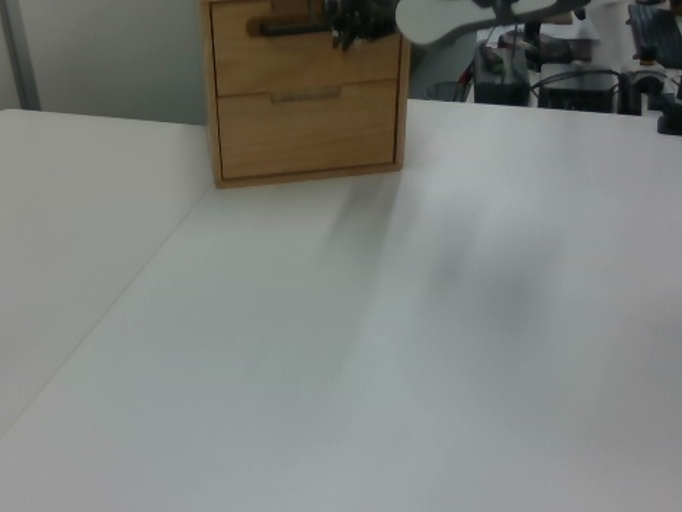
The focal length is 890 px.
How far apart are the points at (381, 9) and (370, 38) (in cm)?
10.4
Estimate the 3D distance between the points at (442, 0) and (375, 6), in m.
0.213
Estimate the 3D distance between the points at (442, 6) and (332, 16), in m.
0.298
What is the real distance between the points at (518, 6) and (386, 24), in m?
0.357
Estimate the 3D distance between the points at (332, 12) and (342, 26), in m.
0.036
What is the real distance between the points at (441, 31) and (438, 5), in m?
0.034
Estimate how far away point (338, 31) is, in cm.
137.1
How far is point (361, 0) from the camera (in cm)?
127.0
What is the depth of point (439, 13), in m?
1.080
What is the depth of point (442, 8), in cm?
107.4
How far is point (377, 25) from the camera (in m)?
1.375
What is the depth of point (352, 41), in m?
1.392
